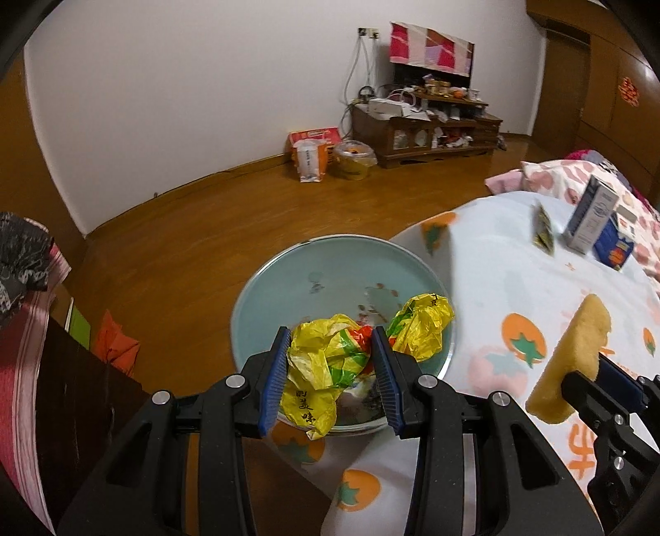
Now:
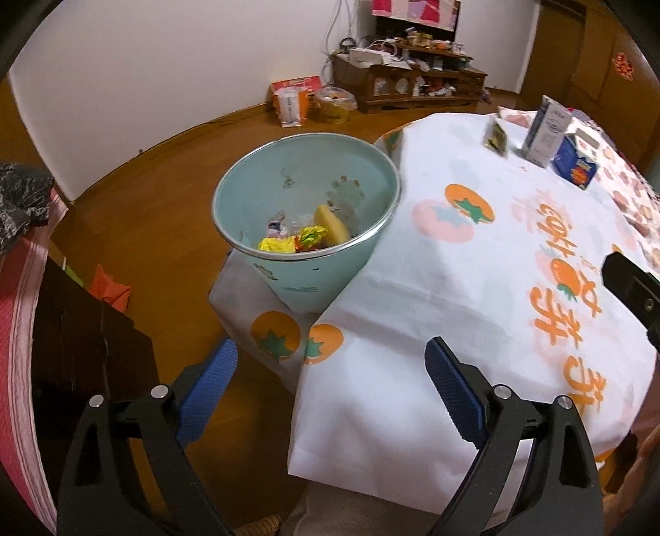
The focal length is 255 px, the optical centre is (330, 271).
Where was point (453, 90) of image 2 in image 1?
[470, 139]
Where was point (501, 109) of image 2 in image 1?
[525, 165]
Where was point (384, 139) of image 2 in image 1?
[422, 231]
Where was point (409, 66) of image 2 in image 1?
[428, 117]
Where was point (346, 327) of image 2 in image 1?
[383, 476]
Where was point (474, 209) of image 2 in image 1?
[529, 346]
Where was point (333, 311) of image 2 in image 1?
[371, 463]
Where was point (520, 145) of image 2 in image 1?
[562, 229]
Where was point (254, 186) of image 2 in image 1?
[277, 296]
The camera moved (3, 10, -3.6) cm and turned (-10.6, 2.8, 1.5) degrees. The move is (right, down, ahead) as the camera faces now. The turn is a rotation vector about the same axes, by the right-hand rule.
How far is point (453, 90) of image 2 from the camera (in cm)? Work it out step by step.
In image 1: (470, 139)
Lens distortion: too large to triangulate
Depth ≈ 167.5 cm
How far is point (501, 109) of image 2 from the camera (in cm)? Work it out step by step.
In image 1: (525, 165)
Lens distortion: too large to triangulate
Depth ≈ 76.5 cm
